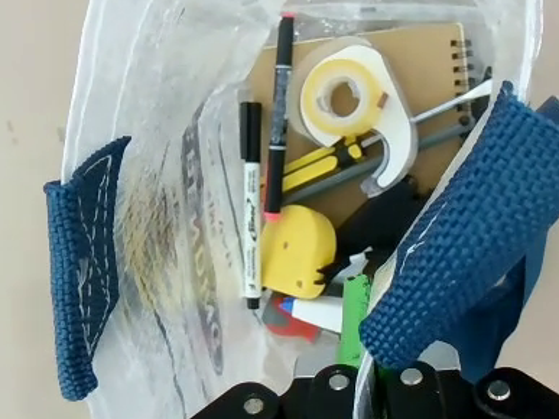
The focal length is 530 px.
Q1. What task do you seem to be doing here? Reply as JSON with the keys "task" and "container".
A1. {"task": "handling stationery in a bag", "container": "clear bag with blue handles"}

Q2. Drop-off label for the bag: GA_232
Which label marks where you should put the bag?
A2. The bag should go to the spot labelled GA_232.

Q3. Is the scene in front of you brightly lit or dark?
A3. The scene is brightly lit.

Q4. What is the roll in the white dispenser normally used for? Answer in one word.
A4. Sticking

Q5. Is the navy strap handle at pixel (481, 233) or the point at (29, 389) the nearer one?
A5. navy strap handle at pixel (481, 233)

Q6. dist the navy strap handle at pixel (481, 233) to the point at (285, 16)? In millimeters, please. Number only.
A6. 250

